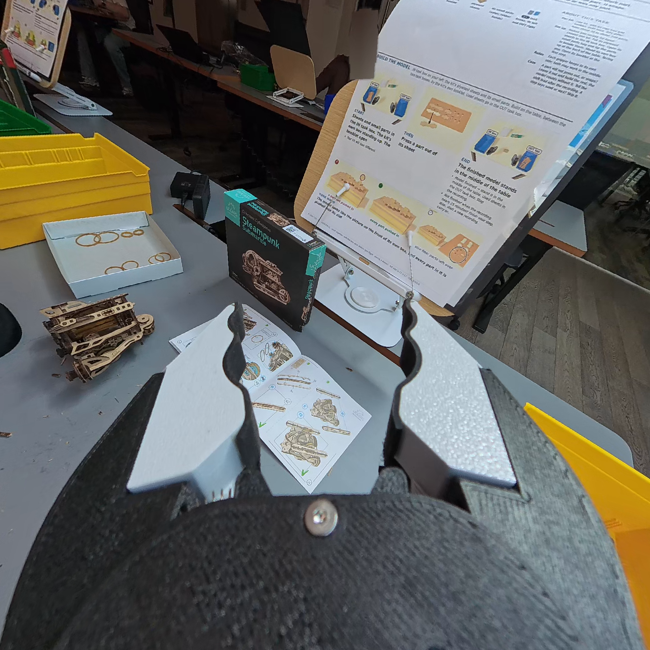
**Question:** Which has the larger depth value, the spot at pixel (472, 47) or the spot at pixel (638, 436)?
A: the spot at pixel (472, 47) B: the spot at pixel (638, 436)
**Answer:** B: the spot at pixel (638, 436)

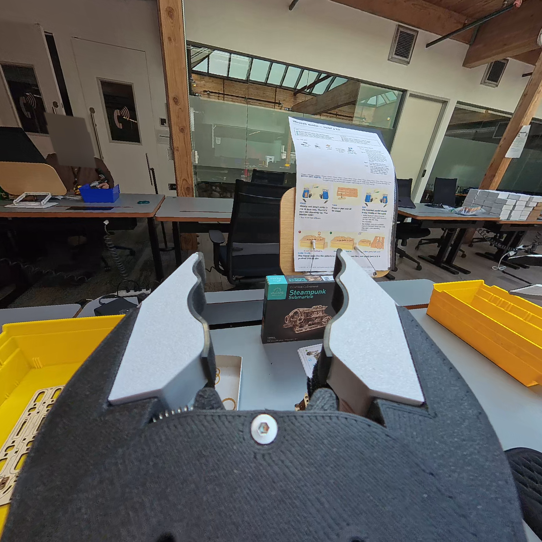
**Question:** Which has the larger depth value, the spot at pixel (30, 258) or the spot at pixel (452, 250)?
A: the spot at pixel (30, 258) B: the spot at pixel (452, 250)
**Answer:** B: the spot at pixel (452, 250)

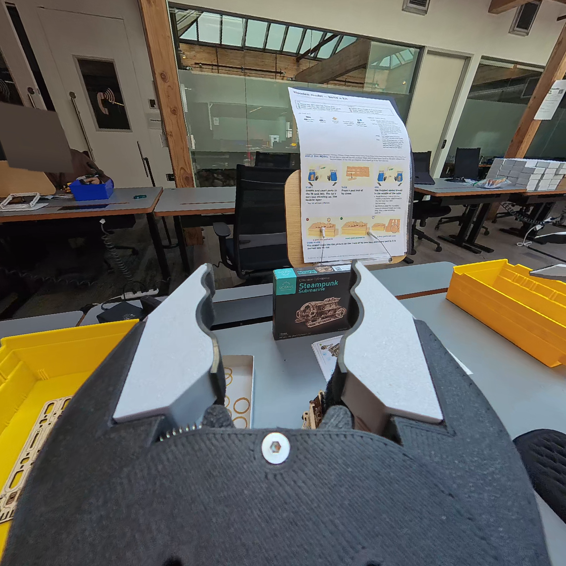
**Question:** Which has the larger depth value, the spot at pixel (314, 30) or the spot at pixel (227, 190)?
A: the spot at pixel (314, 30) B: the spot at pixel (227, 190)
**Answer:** A: the spot at pixel (314, 30)

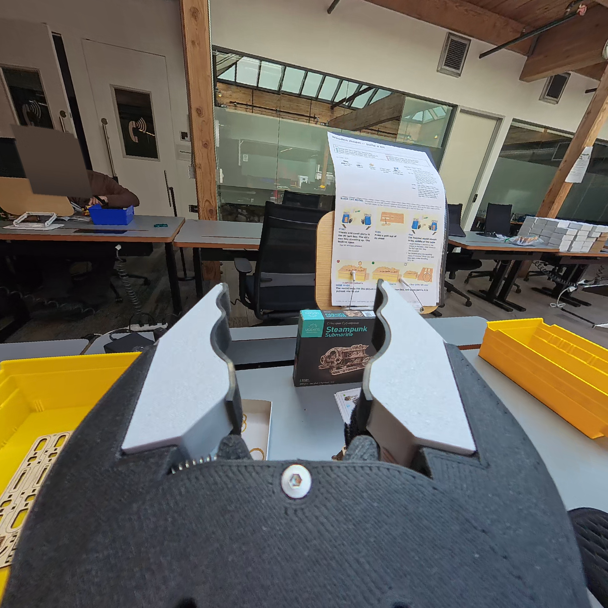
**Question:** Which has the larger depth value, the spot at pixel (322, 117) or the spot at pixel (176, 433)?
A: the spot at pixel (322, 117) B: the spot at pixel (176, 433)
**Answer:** A: the spot at pixel (322, 117)

